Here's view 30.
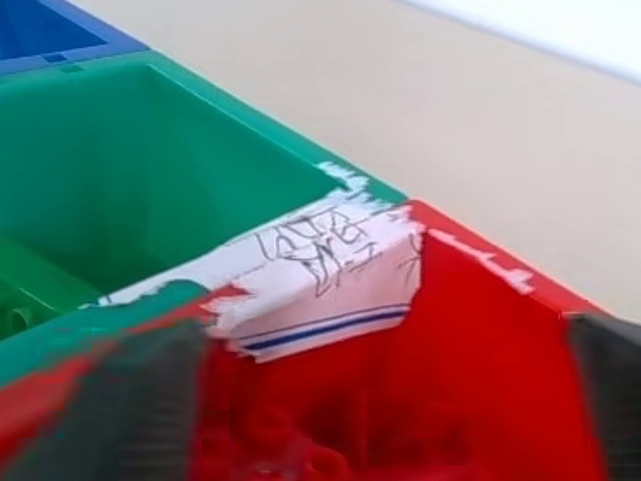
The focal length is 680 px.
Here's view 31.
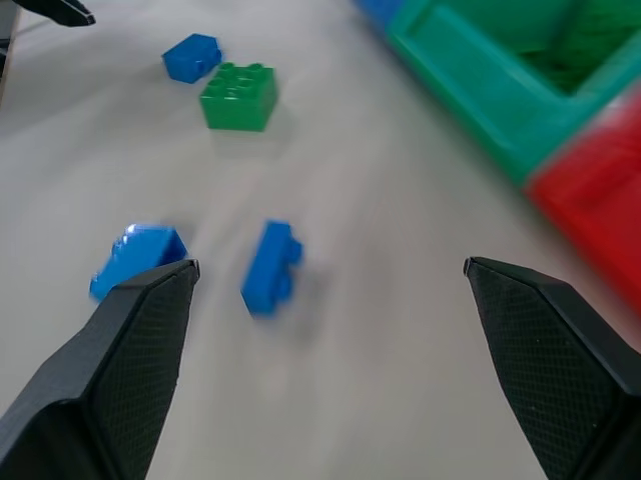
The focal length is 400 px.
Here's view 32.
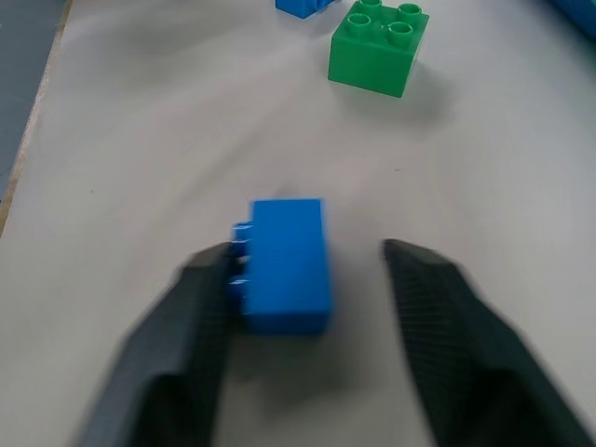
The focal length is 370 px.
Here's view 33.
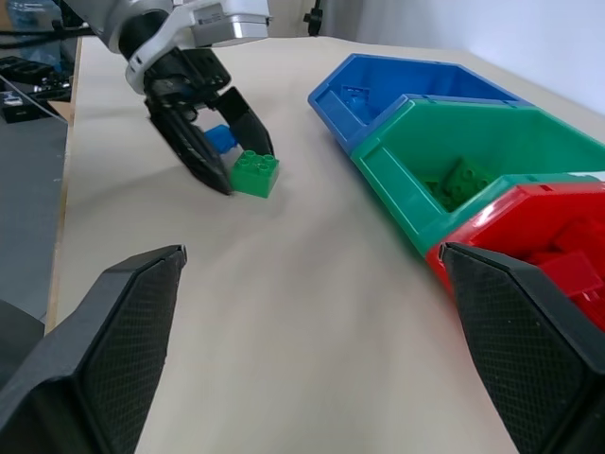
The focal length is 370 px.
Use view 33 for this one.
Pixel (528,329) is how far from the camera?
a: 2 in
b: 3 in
b
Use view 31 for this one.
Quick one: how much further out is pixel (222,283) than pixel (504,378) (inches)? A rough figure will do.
3 in
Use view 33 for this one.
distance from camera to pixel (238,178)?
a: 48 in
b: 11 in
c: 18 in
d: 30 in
b
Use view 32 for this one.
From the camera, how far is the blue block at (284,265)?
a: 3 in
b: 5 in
a
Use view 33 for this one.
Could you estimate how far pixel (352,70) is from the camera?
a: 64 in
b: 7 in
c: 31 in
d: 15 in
d
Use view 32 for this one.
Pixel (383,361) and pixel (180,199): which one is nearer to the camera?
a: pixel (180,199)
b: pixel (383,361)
b
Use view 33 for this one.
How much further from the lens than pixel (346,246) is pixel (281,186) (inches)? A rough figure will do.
2 in
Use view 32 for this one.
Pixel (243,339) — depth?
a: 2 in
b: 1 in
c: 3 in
c
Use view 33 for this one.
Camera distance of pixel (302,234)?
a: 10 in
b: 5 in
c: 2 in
a
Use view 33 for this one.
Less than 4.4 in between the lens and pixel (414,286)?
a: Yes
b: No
b
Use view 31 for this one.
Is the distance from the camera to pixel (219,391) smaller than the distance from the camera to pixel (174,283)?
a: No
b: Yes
a
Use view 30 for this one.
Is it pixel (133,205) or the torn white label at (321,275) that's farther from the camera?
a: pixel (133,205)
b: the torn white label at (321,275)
a
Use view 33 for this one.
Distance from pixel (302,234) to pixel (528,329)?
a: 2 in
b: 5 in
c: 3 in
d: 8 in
d
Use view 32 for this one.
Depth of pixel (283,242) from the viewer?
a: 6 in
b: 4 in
b
